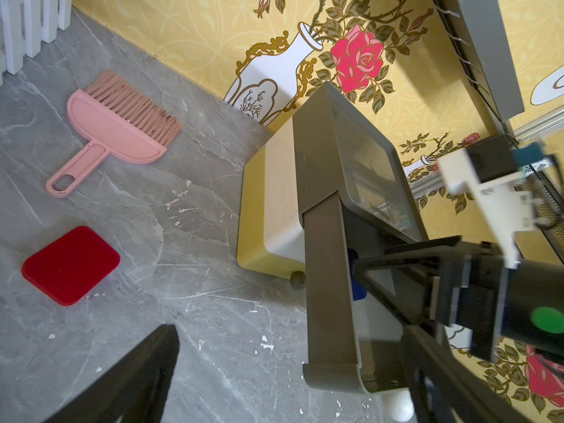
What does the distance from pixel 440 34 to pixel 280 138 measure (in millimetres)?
398

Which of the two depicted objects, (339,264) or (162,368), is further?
(339,264)

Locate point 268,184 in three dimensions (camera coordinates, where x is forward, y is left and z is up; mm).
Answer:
(367, 21, 40)

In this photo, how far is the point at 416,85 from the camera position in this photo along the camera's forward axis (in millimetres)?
550

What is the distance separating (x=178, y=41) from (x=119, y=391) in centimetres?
52.3

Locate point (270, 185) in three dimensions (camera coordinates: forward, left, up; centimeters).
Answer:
(36.1, 1.7, 3.8)

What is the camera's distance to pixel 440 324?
6.39 inches

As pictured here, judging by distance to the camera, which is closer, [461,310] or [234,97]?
[461,310]

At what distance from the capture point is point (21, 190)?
0.805 feet

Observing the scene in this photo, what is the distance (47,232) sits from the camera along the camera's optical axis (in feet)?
0.808

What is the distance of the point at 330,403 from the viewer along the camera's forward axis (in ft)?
1.264

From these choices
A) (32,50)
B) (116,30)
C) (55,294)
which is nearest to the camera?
(55,294)

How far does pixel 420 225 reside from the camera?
0.358 metres

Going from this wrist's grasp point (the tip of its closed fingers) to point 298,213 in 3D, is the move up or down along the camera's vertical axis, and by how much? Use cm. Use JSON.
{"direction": "up", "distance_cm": 4.6}

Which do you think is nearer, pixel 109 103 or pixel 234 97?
pixel 109 103

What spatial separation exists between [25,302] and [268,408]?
290 mm

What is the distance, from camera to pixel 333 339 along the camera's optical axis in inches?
7.84

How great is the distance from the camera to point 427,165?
31.97 inches

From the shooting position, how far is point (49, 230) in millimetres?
248

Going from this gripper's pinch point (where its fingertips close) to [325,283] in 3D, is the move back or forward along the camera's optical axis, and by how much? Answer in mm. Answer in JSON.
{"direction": "forward", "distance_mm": 128}

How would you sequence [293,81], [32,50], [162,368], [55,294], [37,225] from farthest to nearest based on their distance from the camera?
[293,81] > [32,50] > [37,225] > [55,294] > [162,368]

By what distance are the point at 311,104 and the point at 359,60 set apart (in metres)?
0.247

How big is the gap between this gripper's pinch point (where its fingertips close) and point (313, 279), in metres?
0.146

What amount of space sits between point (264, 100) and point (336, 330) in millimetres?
494

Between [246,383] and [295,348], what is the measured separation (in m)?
0.098

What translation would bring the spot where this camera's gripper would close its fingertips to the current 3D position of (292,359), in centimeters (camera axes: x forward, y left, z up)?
(27.5, -1.5, -16.6)

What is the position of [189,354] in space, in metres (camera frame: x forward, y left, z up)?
(0.286, 0.109, -0.158)
